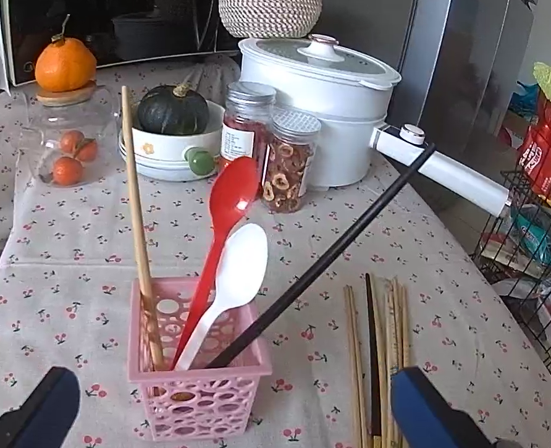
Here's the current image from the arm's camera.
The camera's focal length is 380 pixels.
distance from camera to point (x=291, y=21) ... 510 millimeters
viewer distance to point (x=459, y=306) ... 400 millimeters
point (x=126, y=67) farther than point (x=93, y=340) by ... 315 millimeters
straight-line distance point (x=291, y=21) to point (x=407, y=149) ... 249 millimeters
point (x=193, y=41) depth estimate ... 630 millimeters
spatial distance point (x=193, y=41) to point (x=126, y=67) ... 129 millimeters
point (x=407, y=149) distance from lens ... 480 millimeters
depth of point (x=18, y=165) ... 485 millimeters
